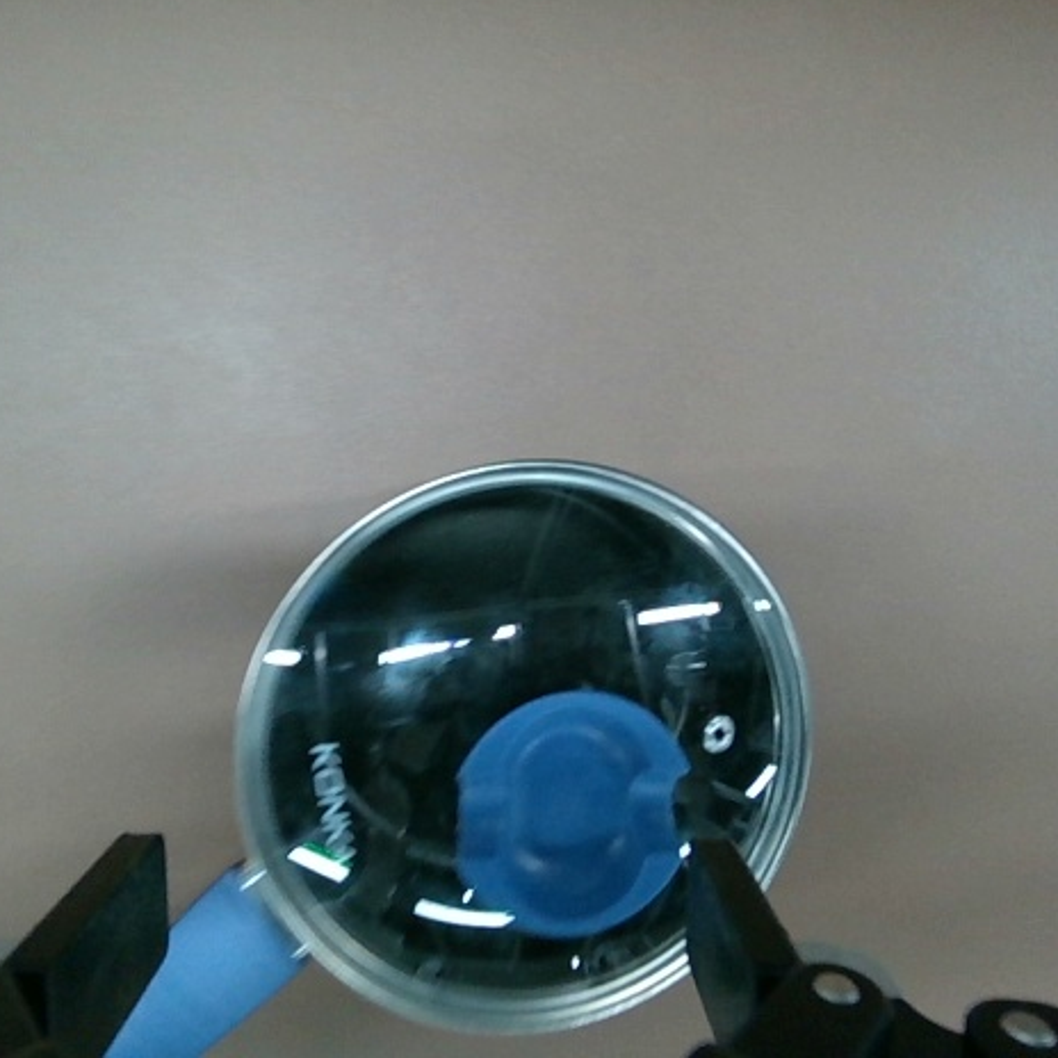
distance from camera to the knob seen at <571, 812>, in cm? 20.9
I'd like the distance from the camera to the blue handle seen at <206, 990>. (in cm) 25.5
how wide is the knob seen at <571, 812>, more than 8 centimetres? no
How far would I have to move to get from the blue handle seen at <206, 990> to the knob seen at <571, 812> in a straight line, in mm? 130
